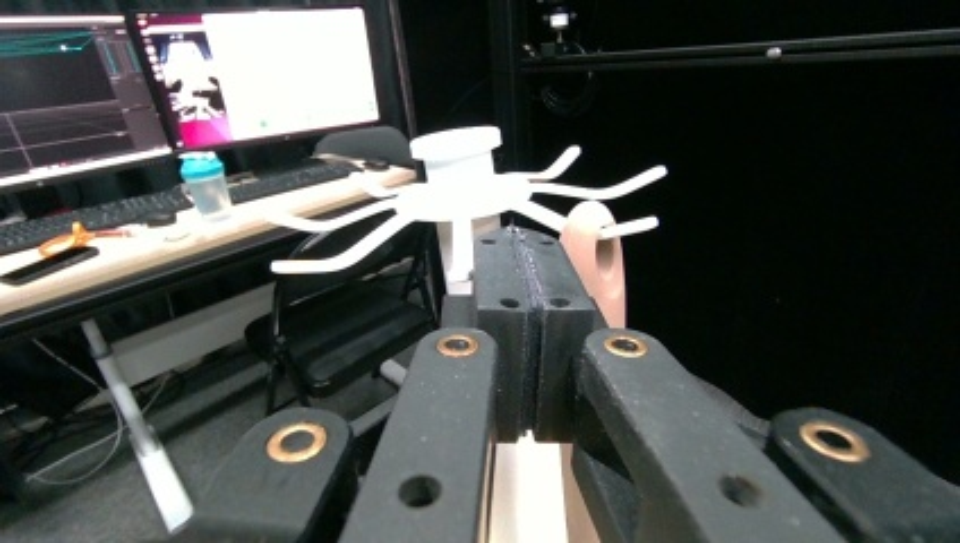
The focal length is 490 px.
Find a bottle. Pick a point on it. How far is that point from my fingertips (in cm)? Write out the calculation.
Where the fingertips would meet: pixel (523, 280), depth ≈ 11.2 cm
Bottle: pixel (202, 168), depth ≈ 115.5 cm
Forward = object depth - fingertip depth = 115.5 - 11.2 = 104.3 cm
Right of the fingertips ≈ -66.5 cm
Down from the fingertips ≈ -24.7 cm
Total distance = √(forward² + right² + down²) = √(104.3² + (-66.5)² + (-24.7)²) = 126.1 cm
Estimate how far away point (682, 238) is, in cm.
126.6
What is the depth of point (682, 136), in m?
1.170
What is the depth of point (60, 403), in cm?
167.3
